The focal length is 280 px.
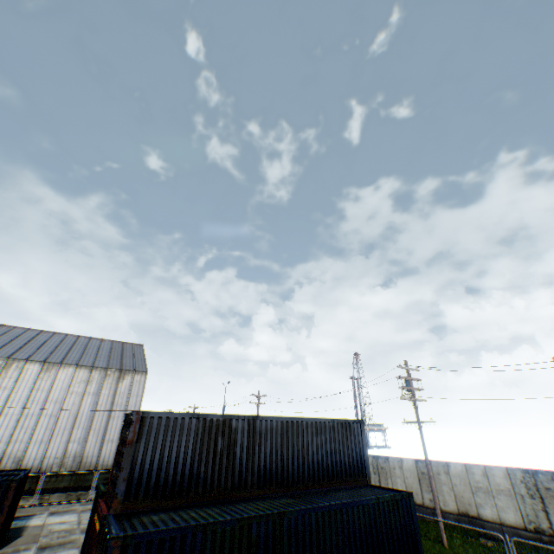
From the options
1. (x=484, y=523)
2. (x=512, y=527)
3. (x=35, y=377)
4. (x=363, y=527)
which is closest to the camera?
(x=363, y=527)

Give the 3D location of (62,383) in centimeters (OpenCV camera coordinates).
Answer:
(-2209, 1093, 2856)

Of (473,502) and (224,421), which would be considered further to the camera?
(473,502)

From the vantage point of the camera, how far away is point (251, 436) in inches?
484

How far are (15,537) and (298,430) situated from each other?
1736cm

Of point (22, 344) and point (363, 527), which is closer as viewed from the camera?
point (363, 527)

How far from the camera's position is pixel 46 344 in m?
33.8

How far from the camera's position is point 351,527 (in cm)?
1045

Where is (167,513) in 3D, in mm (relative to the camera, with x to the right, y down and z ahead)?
(-3697, 7993, 9352)

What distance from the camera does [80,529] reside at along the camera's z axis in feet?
55.3

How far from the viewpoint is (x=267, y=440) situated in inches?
496

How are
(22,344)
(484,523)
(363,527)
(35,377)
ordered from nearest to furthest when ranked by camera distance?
(363,527) < (484,523) < (35,377) < (22,344)

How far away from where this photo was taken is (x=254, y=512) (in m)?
9.66

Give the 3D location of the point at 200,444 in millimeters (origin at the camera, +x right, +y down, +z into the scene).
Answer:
(-3077, 6727, 11125)

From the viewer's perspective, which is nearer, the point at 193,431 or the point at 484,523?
the point at 193,431

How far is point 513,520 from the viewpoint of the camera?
15867mm

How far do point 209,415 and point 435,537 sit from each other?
15.0 metres

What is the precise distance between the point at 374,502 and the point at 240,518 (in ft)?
20.0

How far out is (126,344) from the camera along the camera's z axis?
139ft

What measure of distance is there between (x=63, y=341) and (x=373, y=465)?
39.3m

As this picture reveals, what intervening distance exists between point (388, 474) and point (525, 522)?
897 cm

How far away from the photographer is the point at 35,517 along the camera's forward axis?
1905 centimetres

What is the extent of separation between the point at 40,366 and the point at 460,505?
125 ft
